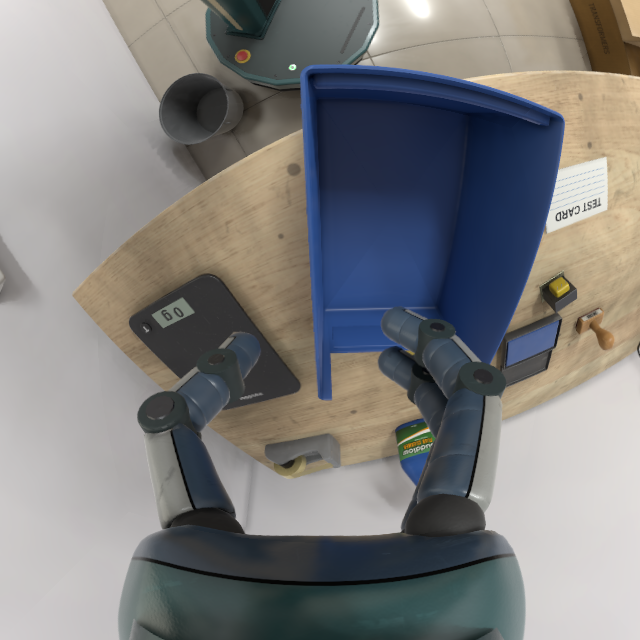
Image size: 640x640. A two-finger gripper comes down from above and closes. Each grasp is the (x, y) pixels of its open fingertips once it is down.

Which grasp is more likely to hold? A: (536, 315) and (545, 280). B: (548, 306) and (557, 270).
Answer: B

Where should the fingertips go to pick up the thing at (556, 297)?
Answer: [[537, 305], [571, 270]]

